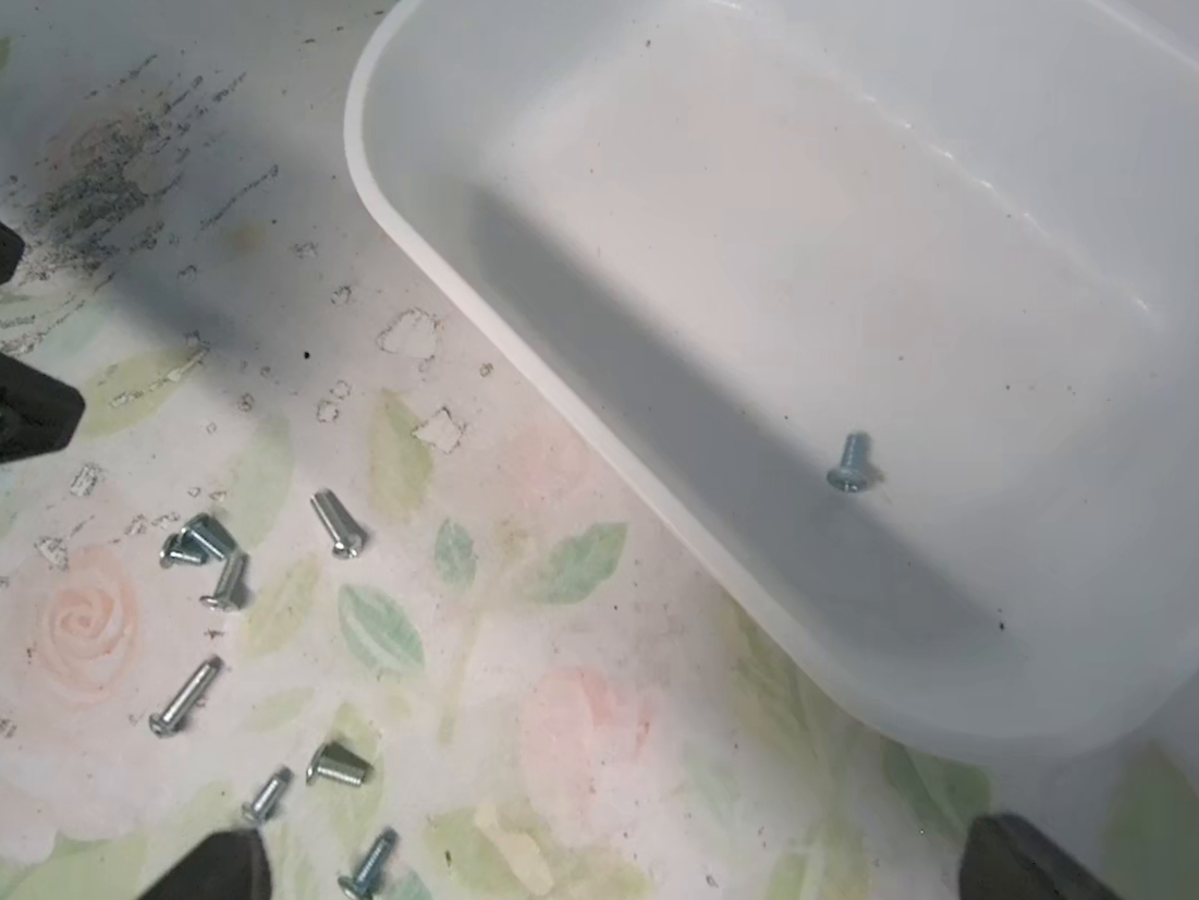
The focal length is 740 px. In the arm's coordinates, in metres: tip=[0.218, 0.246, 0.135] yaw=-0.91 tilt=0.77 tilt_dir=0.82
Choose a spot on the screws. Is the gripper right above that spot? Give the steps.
Screws: at (186, 696)
Going straight down, the gripper lands at: (659, 748)
Offset right in the picture ≈ -0.151 m
Offset up in the picture ≈ 0.011 m
Picture right, in the arm's axes = (cos(yaw), sin(yaw)) = (cos(-0.91), sin(-0.91)) = (0.614, -0.790)
Picture up, in the arm's axes = (-sin(yaw), cos(yaw)) = (0.790, 0.614)
Move = offset right × picture right + offset up × picture up = -0.151 × (0.614, -0.790) + 0.011 × (0.790, 0.614) = (-0.084, 0.126) m
New position = tip + move = (0.218, 0.246) + (-0.084, 0.126) = (0.134, 0.372) m
Distance to move = √((-0.084)² + 0.126²) = 0.151 m
Lined up (within 0.02 m)? 0.151 ≥ 0.02, so no
